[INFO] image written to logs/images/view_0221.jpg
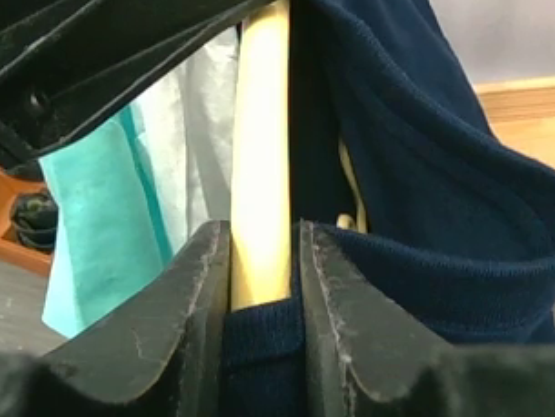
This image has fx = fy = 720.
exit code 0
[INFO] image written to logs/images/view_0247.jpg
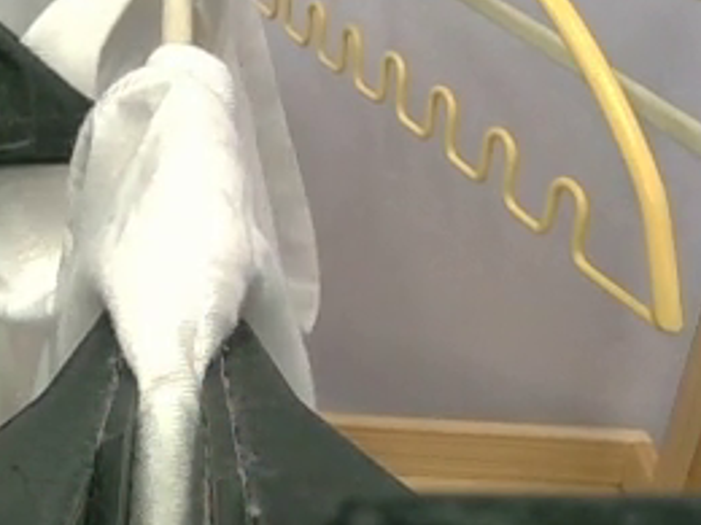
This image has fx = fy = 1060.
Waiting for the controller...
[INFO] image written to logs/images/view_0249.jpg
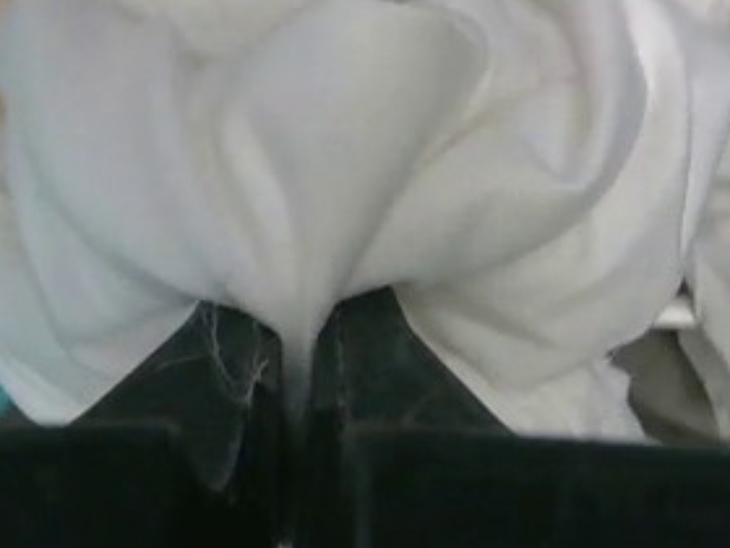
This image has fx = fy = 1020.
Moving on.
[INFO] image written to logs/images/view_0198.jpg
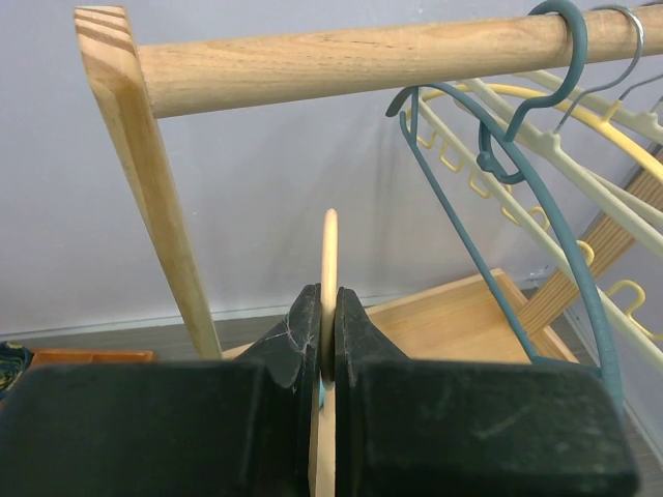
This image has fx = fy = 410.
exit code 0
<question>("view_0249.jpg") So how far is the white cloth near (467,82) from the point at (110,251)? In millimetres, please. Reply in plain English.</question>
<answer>The white cloth near (467,82) and the point at (110,251) are 47 millimeters apart.</answer>
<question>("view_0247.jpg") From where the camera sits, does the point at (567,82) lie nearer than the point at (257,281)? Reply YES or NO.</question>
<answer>NO</answer>
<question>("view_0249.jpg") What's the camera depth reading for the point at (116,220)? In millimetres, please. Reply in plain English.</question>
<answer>Measured from the camera, the point at (116,220) is 120 millimeters away.</answer>
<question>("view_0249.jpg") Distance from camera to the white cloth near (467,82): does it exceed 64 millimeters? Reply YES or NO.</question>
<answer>YES</answer>
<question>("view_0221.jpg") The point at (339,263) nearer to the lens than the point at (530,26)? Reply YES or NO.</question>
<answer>YES</answer>
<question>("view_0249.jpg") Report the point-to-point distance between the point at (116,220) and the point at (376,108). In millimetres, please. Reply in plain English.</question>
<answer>The Euclidean distance from the point at (116,220) to the point at (376,108) measures 34 millimeters.</answer>
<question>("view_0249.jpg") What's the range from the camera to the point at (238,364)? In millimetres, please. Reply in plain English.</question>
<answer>Seen from the camera, the point at (238,364) lies at a depth of 95 millimeters.</answer>
